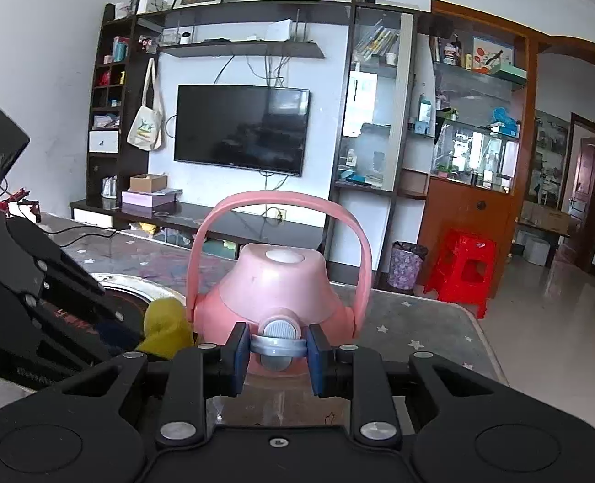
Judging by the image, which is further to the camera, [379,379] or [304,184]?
[304,184]

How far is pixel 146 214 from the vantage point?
7.932ft

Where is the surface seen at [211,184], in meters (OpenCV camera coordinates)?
(-0.698, -0.465, 2.710)

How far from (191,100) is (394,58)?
157.2cm

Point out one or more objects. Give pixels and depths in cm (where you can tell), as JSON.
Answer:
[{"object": "yellow cloth", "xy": [166, 327], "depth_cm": 21.4}, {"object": "pink lid", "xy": [273, 292], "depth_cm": 15.6}, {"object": "grey latch", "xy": [279, 336]}]

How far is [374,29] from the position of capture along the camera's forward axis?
1888mm

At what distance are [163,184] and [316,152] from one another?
1.307 metres

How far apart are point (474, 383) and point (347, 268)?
2.414m

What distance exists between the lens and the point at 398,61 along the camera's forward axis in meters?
1.816

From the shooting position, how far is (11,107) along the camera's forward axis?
1609mm

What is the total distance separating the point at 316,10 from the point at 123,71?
157.2 centimetres

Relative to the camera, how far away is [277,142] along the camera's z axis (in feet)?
8.058

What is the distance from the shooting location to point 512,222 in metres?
2.220

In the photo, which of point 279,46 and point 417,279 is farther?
point 417,279

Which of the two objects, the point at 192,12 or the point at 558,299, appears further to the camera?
the point at 558,299

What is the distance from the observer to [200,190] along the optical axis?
274.7cm

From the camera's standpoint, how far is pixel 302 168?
250.5 cm

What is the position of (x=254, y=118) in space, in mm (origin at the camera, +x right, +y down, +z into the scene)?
(-309, -918, 2427)
